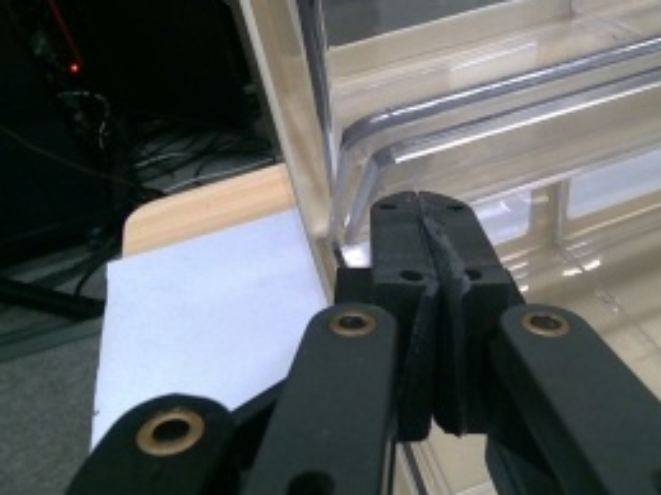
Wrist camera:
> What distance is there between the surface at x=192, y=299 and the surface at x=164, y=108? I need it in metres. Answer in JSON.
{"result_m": 1.457}
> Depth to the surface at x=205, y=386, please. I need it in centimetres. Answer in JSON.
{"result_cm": 28.0}
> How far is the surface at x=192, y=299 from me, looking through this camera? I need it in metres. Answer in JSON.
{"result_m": 0.330}
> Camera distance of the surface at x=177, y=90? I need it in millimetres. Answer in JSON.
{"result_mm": 1613}
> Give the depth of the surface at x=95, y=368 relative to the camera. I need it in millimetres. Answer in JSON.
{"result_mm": 1095}
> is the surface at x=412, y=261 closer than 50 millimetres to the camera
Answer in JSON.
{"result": false}
